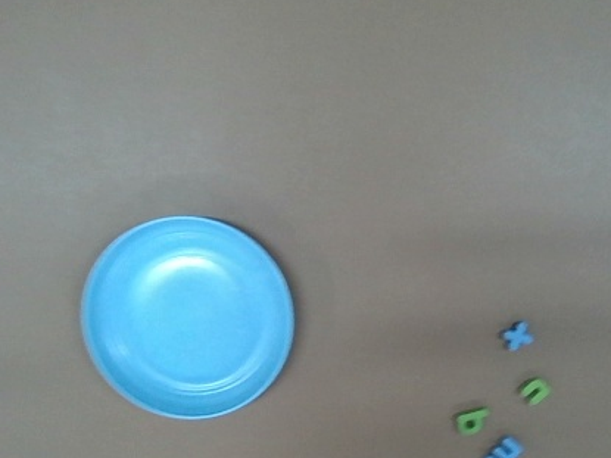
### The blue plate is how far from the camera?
56.6 centimetres

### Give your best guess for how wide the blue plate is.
20.1 centimetres

